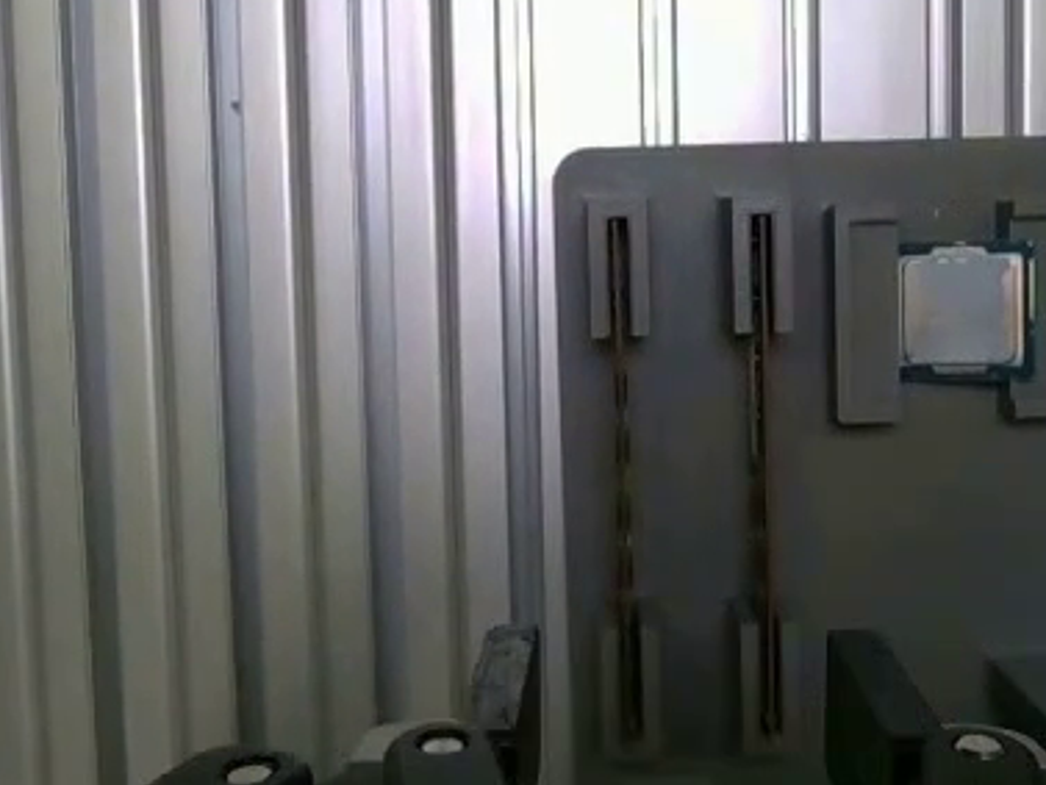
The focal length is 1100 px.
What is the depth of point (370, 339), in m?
0.301
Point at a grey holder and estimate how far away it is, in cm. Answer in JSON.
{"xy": [939, 561], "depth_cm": 29.9}
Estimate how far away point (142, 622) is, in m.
0.304
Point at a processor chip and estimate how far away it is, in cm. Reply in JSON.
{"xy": [966, 317], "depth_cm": 28.8}
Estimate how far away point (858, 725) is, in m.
0.126
